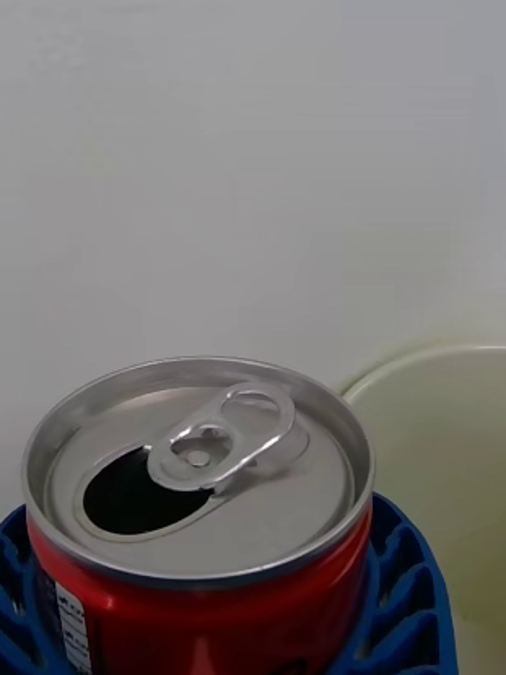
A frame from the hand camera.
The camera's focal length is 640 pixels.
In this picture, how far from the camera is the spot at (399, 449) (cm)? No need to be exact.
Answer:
Maybe 36 cm.
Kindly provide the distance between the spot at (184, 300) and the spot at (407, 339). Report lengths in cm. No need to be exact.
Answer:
Best guess: 16 cm.
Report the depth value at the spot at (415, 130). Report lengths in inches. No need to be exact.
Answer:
10 in, roughly.
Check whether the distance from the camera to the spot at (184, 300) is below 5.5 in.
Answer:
No
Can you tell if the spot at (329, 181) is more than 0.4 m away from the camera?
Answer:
No
